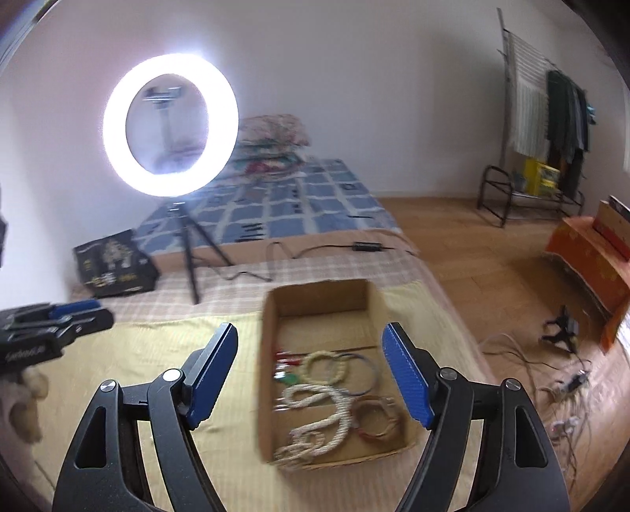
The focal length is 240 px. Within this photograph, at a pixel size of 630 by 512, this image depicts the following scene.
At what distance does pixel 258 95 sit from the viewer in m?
1.24

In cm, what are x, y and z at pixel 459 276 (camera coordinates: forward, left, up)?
(93.9, -66.8, -6.4)

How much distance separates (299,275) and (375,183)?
1.38 meters

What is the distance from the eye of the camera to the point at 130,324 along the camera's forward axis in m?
0.38

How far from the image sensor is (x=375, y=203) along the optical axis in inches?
32.60

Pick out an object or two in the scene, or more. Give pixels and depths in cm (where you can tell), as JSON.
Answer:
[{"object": "green pendant", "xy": [289, 379], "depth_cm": 30.0}, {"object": "blue bangle", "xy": [364, 376]}, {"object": "brown bracelet", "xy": [376, 418]}, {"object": "bead bracelet", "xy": [325, 368]}, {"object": "open cardboard box", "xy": [272, 331], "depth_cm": 35.5}]

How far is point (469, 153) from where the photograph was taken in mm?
1474

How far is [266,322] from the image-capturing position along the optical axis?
33.6 centimetres

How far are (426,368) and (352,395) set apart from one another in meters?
0.23

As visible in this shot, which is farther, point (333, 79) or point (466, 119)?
point (466, 119)

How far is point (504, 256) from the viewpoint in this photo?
1021 mm

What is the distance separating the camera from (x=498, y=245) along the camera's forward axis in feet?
3.65

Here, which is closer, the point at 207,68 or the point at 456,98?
the point at 207,68

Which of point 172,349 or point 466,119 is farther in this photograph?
point 466,119

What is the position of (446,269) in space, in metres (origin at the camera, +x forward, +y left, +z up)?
(0.992, -0.627, -0.034)

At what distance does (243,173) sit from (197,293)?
0.80 meters

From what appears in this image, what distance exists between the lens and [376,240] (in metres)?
0.59

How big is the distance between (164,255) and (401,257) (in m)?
0.62
